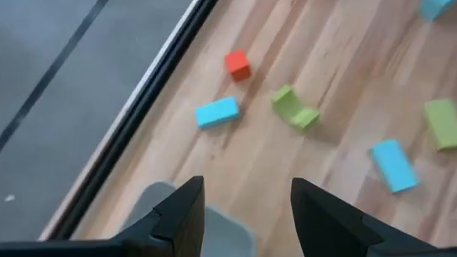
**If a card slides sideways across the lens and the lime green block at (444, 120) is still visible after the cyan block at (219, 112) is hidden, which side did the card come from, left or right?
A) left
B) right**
A)

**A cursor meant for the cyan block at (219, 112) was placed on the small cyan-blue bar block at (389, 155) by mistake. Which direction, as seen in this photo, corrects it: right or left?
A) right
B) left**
B)

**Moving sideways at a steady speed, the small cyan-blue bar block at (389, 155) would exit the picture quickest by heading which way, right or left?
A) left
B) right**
B)

